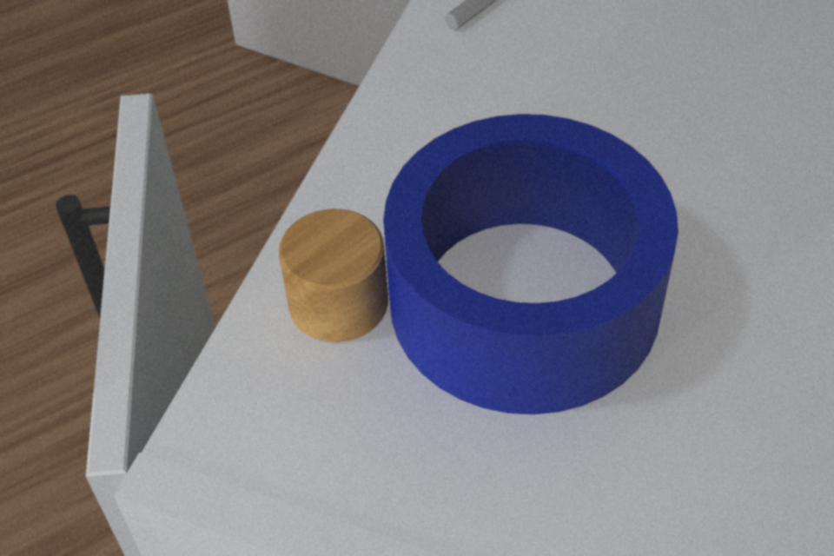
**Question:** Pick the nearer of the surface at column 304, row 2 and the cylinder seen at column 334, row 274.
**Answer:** The cylinder seen at column 334, row 274.

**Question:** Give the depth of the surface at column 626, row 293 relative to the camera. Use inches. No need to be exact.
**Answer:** 16 in.

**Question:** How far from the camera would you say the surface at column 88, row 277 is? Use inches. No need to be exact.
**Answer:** 23 in.

